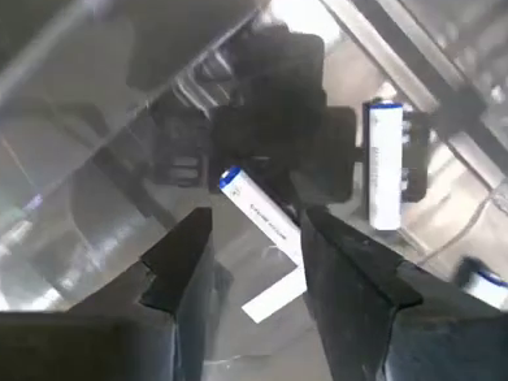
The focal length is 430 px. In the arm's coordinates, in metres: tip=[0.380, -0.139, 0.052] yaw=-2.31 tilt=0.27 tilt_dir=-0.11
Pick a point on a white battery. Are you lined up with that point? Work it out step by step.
White battery: pixel (260, 216)
Where the gripper would land: (263, 190)
Offset right in the picture ≈ -0.001 m
Offset up in the picture ≈ -0.009 m
Picture right, in the arm's axes = (cos(yaw), sin(yaw)) = (cos(-2.31), sin(-2.31)) = (-0.674, -0.739)
Picture up, in the arm's axes = (-sin(yaw), cos(yaw)) = (0.739, -0.674)
Move = offset right × picture right + offset up × picture up = -0.001 × (-0.674, -0.739) + (-0.009) × (0.739, -0.674) = (-0.006, 0.007) m
Goal = tip + move = (0.380, -0.139) + (-0.006, 0.007) = (0.374, -0.132) m
Length of the move = √((-0.006)² + 0.007²) = 0.009 m
Lined up (within 0.02 m)? 0.009 < 0.02, so yes
